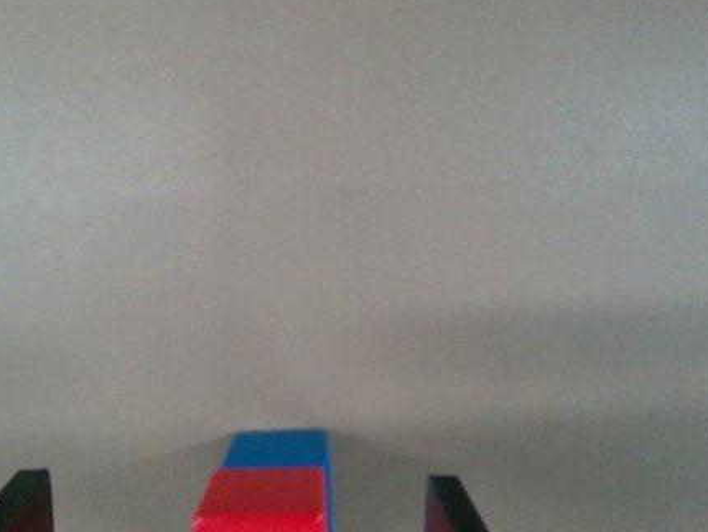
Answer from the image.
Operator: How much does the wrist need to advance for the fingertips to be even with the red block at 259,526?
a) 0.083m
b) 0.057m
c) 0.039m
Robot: b) 0.057m
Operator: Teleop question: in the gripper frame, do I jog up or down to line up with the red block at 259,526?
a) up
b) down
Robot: b) down
